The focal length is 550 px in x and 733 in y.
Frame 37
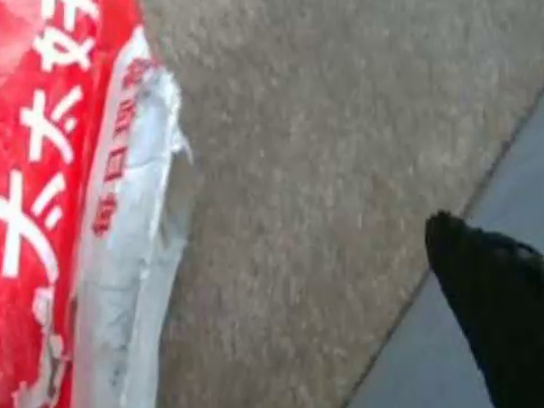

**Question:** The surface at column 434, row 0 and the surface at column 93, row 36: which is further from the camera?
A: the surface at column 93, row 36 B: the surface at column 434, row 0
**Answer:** B

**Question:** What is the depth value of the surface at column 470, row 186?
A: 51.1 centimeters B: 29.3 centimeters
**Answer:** B

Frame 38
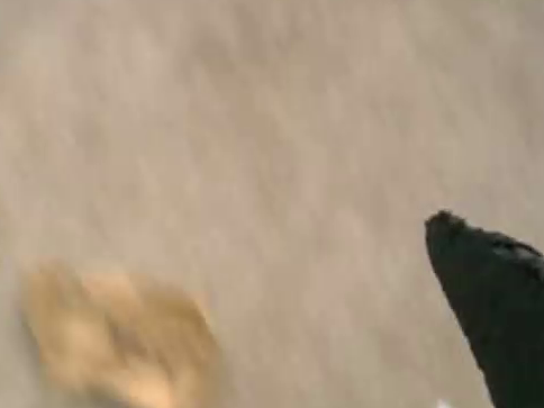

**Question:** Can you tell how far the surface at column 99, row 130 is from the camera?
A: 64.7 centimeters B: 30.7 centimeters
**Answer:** A

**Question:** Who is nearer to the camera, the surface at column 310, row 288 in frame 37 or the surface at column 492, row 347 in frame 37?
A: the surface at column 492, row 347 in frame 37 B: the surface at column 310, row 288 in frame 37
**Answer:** A

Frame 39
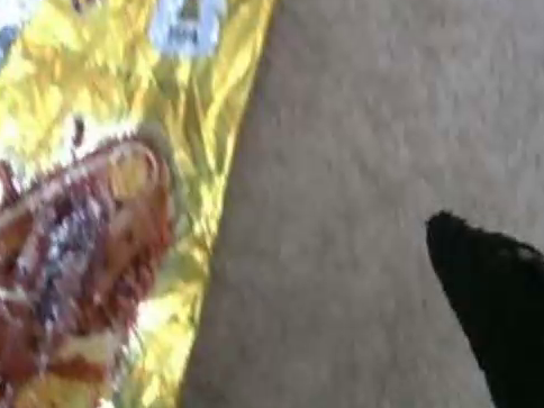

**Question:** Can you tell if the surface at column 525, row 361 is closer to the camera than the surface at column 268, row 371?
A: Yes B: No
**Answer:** A

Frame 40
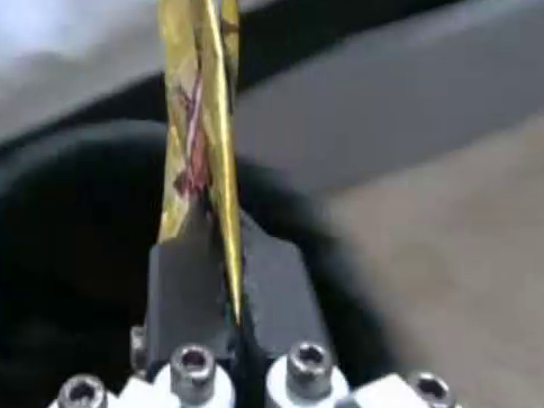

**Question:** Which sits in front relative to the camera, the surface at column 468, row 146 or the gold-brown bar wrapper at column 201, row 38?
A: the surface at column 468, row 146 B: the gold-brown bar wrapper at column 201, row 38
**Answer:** B

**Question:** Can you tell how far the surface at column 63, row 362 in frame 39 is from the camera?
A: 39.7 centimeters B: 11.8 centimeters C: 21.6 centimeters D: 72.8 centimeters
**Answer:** B

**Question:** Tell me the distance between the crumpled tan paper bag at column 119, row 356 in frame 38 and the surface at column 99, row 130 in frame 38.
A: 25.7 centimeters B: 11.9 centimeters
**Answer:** A

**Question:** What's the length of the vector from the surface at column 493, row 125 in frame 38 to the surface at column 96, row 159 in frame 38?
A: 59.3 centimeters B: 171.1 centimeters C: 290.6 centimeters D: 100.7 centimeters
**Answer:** A

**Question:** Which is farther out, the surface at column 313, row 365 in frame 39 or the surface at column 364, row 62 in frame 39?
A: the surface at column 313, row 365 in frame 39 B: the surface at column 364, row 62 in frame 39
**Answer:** B

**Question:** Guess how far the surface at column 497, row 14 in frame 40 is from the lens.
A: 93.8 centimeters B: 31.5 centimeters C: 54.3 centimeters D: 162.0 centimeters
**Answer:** A

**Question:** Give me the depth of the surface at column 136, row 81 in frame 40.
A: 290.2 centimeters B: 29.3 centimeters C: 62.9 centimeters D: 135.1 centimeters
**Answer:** C

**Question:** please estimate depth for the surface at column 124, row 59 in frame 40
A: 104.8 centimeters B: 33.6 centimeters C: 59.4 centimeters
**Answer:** C

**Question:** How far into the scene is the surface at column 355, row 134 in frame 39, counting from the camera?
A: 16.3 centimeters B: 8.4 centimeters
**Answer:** A

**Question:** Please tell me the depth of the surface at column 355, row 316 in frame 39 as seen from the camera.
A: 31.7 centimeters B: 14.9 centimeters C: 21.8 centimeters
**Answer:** B

